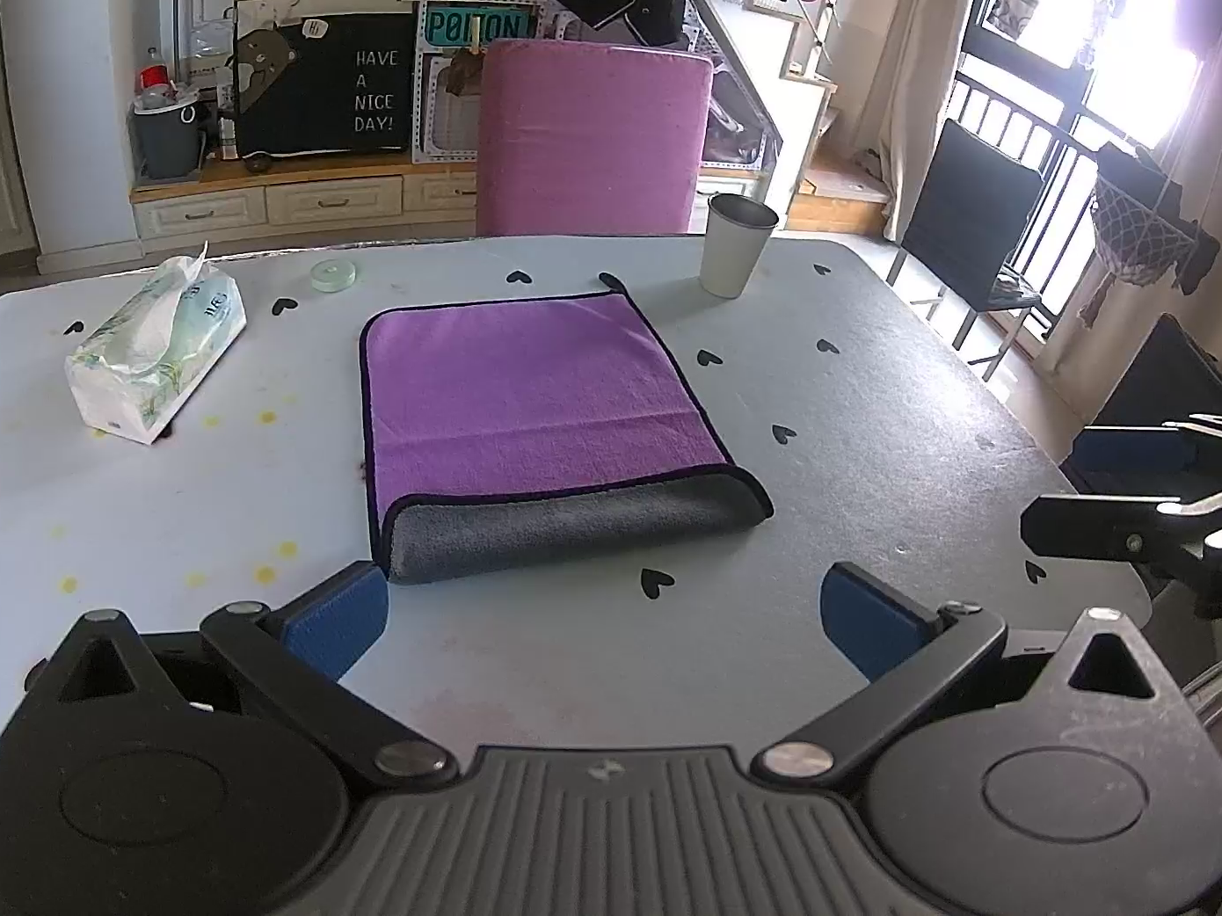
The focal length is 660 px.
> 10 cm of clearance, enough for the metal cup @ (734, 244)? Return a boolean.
true
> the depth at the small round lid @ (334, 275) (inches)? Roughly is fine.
26 in
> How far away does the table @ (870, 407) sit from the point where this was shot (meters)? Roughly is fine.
0.65 m
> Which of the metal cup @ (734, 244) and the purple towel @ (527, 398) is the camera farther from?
the metal cup
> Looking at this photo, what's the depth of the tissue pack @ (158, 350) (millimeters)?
452 mm
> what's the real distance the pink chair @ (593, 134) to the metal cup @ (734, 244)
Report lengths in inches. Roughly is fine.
56 in
